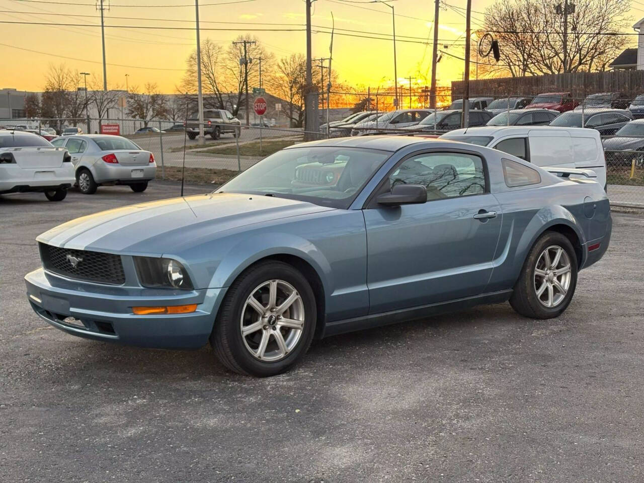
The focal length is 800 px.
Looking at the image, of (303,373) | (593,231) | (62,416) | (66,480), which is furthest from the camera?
(593,231)

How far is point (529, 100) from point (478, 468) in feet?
127

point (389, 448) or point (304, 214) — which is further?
point (304, 214)

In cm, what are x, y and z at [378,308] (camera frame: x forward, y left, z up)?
(553, -39, -47)

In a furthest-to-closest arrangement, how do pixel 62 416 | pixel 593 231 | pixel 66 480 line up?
1. pixel 593 231
2. pixel 62 416
3. pixel 66 480

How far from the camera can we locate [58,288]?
500 centimetres

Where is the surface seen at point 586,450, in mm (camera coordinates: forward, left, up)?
(3920, -1306, -1028)

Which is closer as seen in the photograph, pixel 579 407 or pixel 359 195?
pixel 579 407

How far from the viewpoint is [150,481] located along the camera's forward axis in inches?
140

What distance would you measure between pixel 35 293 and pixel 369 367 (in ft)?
7.40

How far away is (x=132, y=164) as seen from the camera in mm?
18844

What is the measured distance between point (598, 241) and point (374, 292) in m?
2.70

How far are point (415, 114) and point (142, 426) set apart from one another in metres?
29.5

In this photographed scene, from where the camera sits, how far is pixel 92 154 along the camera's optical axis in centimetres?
1889

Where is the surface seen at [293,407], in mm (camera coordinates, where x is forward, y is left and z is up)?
(4512, 161, -943)

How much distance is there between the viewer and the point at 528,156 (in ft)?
40.5

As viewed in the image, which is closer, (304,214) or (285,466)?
(285,466)

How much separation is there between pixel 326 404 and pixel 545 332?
8.06ft

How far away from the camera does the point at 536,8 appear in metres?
61.6

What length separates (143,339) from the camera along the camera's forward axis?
4719 millimetres

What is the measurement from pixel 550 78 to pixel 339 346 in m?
45.7

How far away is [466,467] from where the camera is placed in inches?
146

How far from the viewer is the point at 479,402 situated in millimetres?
4598
